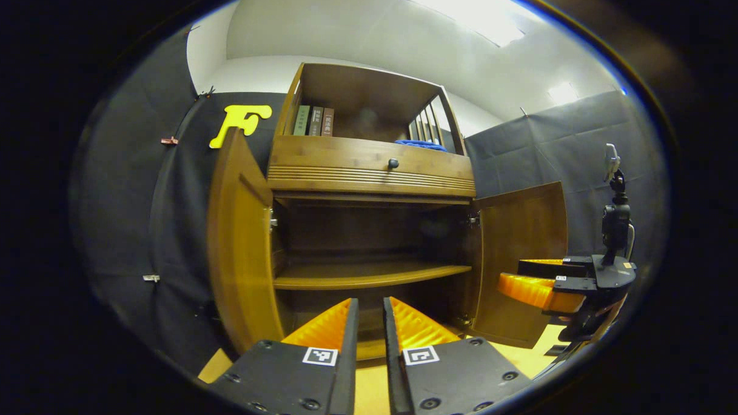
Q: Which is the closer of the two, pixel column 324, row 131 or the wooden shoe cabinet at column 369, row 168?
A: I'd say the wooden shoe cabinet at column 369, row 168.
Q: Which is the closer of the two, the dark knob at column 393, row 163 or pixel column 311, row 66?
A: I'd say the dark knob at column 393, row 163.
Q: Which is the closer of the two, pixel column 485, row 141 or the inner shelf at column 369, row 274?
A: I'd say the inner shelf at column 369, row 274.
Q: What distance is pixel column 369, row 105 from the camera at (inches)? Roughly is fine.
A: 32 inches.
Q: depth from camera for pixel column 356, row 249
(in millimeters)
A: It's 764 millimeters away.
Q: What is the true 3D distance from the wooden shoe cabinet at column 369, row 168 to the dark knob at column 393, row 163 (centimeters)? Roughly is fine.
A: That's roughly 6 centimeters.
